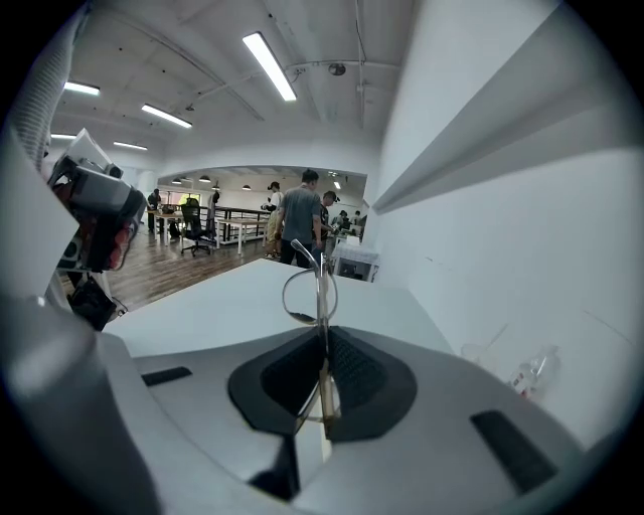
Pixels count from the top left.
- Is the point at (289, 140) at less than 5 m from the camera?
= yes
- Which one is closer up, the point at (199, 195) or the point at (406, 242)?
= point at (406, 242)
- Estimate depth: the point at (260, 255). Answer in metres. Just the number.
= 3.484
- In terms of depth, which comes first from the camera: the point at (447, 248) or the point at (398, 179)?
= point at (447, 248)
- the depth at the point at (408, 237)? Answer in metres. Just the number.
= 1.090
- how far between the point at (398, 179) and the point at (199, 195)
Answer in metres. Just the number.
= 7.206
